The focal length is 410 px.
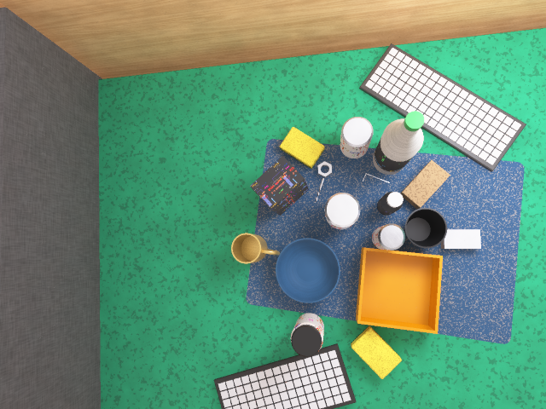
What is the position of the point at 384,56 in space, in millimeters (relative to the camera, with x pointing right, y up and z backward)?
(265, 353, -984)

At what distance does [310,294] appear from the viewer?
94.3 cm

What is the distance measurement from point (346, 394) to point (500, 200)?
1.813 ft

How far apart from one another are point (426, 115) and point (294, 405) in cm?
72.7

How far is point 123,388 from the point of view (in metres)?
1.003

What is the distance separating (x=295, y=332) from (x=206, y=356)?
0.945 feet

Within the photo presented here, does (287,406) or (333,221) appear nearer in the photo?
(333,221)

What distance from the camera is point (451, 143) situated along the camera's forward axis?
3.089 ft

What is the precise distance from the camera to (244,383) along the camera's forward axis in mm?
948

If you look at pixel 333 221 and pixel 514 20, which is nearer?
pixel 333 221

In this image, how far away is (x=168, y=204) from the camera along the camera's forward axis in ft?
3.400

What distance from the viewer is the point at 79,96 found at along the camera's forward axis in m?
1.009

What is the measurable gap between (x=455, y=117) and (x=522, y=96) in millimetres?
162

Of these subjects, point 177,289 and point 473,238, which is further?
point 177,289

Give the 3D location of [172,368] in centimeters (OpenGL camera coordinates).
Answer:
(-24.1, -39.5, -99.2)

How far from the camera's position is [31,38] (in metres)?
0.851

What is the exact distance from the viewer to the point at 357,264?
956 millimetres
